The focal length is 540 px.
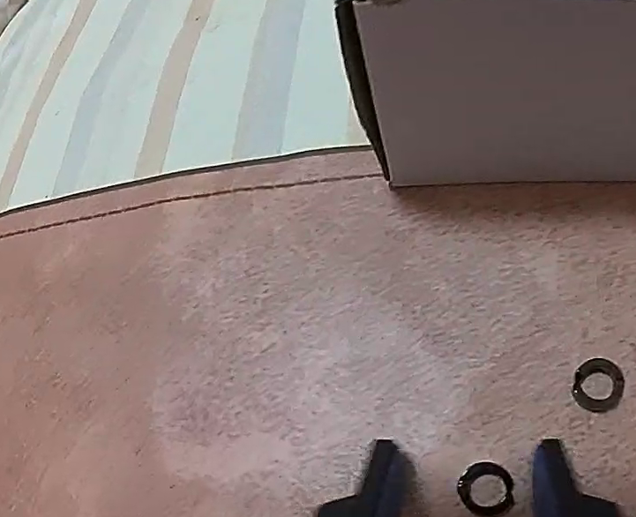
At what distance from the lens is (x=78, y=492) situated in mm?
145

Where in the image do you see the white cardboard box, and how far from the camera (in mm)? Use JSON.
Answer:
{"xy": [635, 103], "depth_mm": 110}

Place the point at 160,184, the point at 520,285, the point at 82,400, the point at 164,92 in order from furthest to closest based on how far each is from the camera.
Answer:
the point at 164,92
the point at 160,184
the point at 82,400
the point at 520,285

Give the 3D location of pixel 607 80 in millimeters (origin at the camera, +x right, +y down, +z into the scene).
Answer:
(63, -42, 105)

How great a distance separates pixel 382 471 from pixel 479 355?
43 mm

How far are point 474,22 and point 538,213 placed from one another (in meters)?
0.07

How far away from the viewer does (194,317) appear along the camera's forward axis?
0.16 metres

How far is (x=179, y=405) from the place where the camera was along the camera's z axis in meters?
0.15

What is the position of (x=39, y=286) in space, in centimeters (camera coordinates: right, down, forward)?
(-10.5, 0.7, 18.2)

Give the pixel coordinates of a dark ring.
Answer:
(484, 490)

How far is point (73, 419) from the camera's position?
15.5 cm

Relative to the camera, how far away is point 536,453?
0.11 m

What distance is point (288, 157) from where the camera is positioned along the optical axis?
0.17m

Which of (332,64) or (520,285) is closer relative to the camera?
(520,285)

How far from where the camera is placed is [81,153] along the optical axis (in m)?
0.20

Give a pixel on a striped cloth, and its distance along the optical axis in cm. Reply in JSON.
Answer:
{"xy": [168, 49], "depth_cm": 22.0}

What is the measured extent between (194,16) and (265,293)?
14.7 cm

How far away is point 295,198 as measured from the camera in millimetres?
167

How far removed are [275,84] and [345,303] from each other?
92mm

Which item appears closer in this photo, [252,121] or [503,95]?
[503,95]
